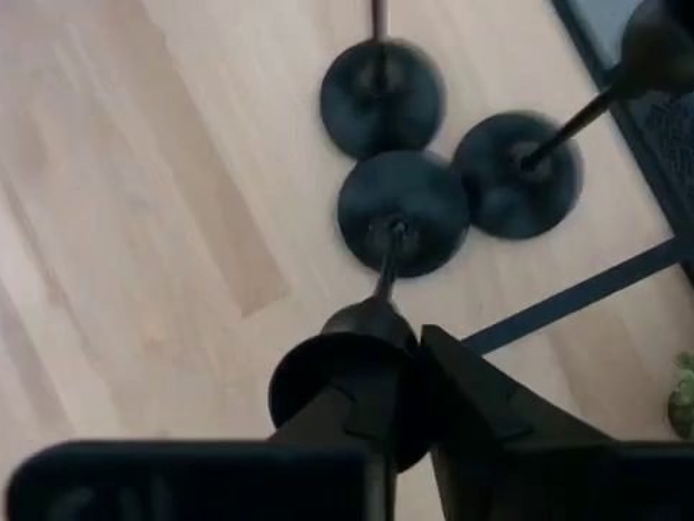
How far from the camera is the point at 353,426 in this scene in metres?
0.061

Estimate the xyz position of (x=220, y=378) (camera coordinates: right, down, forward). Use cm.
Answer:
(-7.9, 7.4, 29.6)

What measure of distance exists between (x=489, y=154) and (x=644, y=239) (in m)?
0.097

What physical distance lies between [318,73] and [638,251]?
7.77 inches

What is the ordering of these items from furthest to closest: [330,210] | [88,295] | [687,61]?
[88,295] > [330,210] > [687,61]

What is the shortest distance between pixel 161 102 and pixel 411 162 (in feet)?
0.563

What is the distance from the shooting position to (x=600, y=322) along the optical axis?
28.3cm

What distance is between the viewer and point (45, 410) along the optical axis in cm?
31.1

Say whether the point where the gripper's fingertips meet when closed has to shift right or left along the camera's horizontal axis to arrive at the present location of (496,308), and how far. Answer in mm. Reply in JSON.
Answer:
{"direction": "right", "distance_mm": 66}

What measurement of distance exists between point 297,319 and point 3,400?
0.220 m

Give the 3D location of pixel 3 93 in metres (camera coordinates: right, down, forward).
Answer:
(-0.225, -0.110, 0.311)

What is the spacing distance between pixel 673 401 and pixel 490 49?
23.1cm

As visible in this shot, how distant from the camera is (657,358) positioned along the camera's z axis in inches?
10.91

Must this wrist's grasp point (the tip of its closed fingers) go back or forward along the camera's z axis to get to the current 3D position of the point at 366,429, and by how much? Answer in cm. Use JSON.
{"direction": "back", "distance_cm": 4.9}

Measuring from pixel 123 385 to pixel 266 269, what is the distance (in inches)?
5.20

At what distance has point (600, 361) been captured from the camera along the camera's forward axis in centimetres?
28.2

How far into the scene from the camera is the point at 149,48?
0.993ft

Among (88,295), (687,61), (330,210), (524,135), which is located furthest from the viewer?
(88,295)

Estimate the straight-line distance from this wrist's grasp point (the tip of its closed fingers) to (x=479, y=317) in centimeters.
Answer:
15.1

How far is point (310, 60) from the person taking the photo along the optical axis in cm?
25.8

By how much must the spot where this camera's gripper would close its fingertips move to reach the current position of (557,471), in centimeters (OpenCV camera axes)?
(0.6, 0.1, -6.5)

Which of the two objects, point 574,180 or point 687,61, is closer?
point 687,61

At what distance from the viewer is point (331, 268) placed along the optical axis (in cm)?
25.5

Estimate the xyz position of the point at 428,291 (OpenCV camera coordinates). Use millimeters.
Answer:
(44, 17, 250)

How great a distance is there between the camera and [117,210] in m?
0.305

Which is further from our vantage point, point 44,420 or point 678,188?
point 44,420
